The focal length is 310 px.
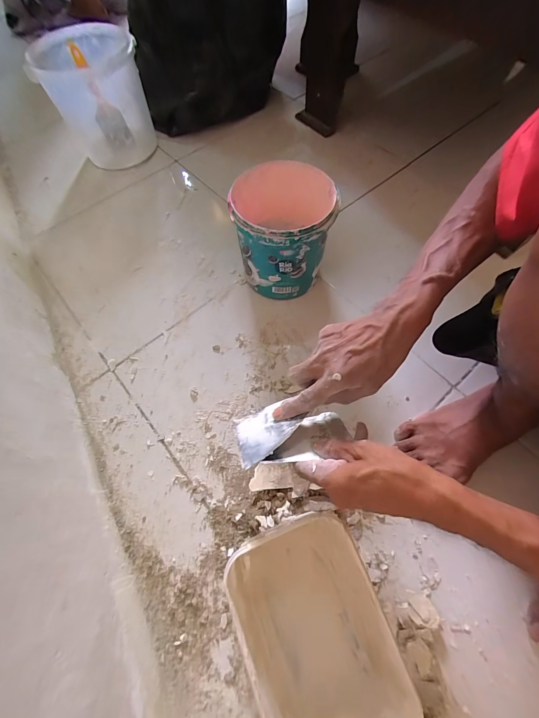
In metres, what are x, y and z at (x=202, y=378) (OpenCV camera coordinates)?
(-0.112, 0.032, 0.510)

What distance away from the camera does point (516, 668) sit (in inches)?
13.48

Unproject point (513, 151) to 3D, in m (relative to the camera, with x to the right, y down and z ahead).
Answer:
(0.223, -0.190, 0.281)

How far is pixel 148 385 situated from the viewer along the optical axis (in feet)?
1.67

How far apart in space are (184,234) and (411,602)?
0.72 metres

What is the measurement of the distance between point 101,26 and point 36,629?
1098 mm

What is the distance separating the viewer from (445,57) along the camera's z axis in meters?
0.86

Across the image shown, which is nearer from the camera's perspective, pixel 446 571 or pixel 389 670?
pixel 389 670

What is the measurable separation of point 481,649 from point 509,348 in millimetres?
373

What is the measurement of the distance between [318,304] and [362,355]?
299 mm

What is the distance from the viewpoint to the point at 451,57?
862 mm

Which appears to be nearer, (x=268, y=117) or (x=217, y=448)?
(x=217, y=448)

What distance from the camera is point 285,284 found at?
527mm

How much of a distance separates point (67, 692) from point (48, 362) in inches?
16.04

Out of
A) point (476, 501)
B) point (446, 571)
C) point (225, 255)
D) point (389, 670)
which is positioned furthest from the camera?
point (225, 255)

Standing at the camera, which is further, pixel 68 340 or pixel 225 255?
pixel 225 255

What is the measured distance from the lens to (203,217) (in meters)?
0.69

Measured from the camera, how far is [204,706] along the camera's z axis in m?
0.34

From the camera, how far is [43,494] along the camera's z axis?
1.047 feet

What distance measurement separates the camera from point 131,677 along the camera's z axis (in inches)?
11.78

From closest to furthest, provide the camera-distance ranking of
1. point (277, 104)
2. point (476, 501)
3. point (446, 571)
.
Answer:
1. point (476, 501)
2. point (446, 571)
3. point (277, 104)

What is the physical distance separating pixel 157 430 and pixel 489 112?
106.2 centimetres

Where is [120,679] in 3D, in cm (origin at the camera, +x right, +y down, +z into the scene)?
(-13.9, 29.9, 28.6)
